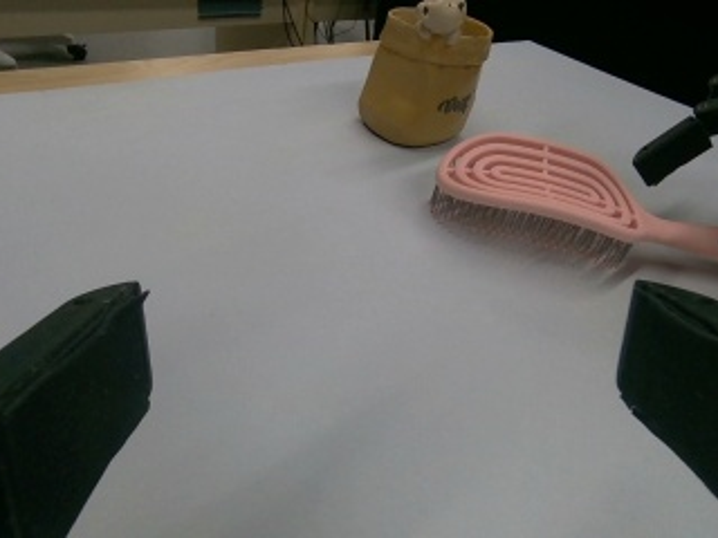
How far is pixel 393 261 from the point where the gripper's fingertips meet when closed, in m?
0.138

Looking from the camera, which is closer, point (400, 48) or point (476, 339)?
point (476, 339)

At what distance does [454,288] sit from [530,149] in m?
0.115

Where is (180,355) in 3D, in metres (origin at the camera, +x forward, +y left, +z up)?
(0.183, 0.068, -0.033)

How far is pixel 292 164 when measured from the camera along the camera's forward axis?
308mm

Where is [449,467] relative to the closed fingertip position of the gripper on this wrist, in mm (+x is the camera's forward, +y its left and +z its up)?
(55, -28, -61)

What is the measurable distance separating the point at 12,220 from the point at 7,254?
2.6 cm

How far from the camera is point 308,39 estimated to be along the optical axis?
1.662m

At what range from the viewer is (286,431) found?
6.58 inches

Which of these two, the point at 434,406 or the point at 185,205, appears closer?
the point at 434,406

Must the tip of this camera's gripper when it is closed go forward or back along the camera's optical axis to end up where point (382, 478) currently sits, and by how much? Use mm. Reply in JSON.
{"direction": "forward", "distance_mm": 48}

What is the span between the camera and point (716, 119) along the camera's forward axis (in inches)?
11.23

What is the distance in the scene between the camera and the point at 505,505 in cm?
16.2

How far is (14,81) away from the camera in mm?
346

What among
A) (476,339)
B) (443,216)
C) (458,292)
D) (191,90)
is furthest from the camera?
(191,90)

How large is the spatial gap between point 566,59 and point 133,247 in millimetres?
614

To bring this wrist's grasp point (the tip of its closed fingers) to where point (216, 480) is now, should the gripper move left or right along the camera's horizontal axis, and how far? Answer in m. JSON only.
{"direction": "left", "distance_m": 0.048}

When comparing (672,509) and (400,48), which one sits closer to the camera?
(672,509)

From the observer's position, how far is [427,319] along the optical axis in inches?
8.79

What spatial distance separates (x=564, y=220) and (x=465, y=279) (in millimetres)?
69

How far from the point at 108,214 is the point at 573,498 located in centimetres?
23.6

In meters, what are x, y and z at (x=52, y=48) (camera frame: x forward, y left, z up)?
(1.781, 1.168, 0.843)

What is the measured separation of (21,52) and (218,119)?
6.248 feet

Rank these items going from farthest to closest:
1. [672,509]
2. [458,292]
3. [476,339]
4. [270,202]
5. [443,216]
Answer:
[443,216] > [270,202] > [458,292] > [476,339] > [672,509]

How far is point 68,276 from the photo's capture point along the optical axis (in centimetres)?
20.2

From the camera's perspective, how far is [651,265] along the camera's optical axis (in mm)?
293

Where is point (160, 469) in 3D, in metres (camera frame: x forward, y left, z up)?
(0.149, 0.062, -0.063)
